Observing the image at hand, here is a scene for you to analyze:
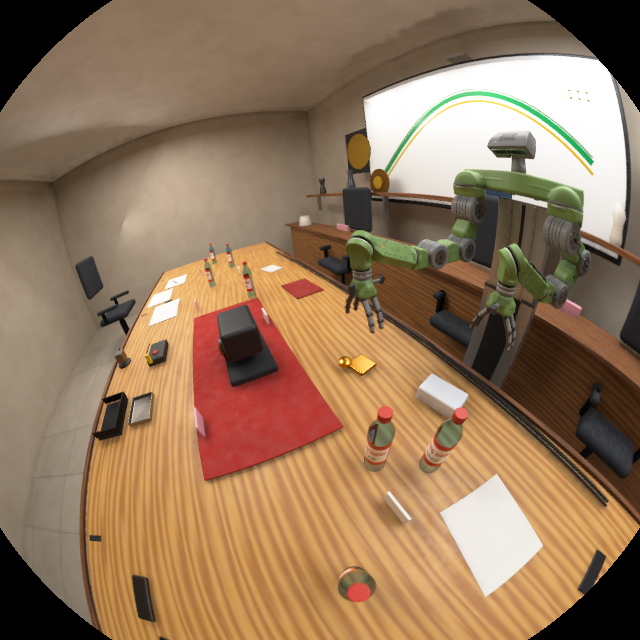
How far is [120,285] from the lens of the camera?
3.157 m

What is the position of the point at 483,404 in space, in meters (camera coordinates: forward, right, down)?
(0.623, 0.571, 0.295)

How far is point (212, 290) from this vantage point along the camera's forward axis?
1763mm

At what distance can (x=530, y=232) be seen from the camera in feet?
1.943

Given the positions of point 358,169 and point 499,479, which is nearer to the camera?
point 499,479

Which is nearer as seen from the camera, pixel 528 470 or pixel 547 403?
pixel 528 470

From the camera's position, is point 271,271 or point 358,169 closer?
point 271,271

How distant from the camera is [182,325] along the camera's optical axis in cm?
130.9

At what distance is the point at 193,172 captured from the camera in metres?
2.993

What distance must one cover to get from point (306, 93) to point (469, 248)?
3.829m

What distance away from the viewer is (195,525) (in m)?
0.375

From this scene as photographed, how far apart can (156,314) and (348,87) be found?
12.616 ft

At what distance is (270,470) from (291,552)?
0.249m

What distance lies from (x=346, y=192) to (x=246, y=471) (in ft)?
9.036

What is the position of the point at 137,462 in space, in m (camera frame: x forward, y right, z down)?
(0.514, -0.641, 0.500)

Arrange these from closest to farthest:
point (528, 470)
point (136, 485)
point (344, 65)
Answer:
point (528, 470) < point (136, 485) < point (344, 65)

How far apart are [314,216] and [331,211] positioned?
56.4 cm

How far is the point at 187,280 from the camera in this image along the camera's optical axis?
2.134 meters

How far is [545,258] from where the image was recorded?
58.8cm

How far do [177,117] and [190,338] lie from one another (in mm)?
3784

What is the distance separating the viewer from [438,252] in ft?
2.294

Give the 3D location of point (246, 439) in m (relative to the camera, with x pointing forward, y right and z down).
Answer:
(0.624, -0.228, 0.371)

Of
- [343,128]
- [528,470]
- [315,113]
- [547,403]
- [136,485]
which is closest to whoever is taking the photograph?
[528,470]
